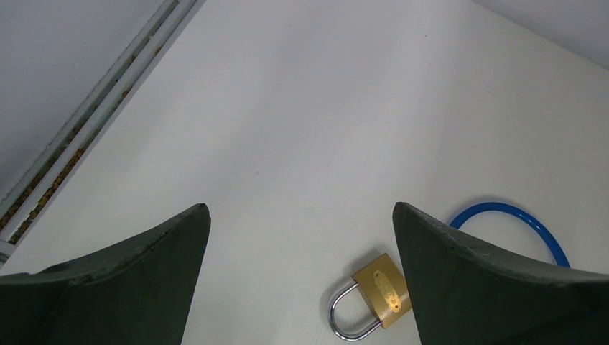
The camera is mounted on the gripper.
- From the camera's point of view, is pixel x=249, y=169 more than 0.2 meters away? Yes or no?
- yes
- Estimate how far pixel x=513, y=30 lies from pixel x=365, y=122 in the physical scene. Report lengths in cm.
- 36.0 centimeters
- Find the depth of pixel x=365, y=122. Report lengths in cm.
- 42.5 centimeters
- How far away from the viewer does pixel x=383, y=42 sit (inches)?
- 18.8 inches
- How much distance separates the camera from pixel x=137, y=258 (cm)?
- 8.4 centimeters
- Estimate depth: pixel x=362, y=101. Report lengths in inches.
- 17.1 inches
